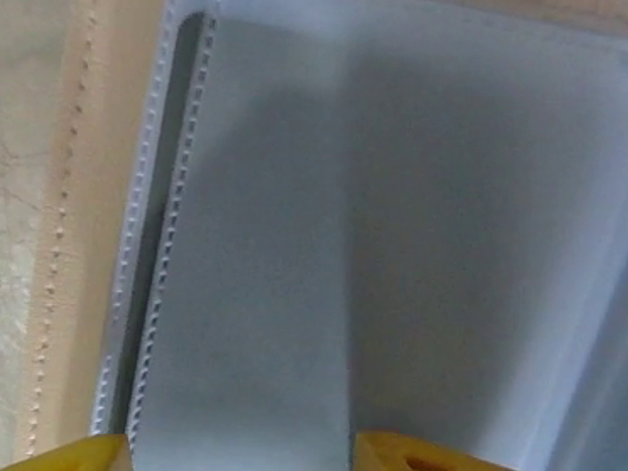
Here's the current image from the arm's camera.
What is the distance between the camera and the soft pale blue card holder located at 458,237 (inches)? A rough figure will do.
~4 inches
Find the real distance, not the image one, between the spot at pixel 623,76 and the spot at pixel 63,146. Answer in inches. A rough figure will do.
~3 inches
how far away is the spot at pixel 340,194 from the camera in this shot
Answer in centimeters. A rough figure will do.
~9 centimeters
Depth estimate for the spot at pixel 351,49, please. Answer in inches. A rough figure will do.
~3 inches
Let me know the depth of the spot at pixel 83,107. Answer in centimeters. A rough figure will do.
~9 centimeters
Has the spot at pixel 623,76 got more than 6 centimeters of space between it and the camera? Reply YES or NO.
YES
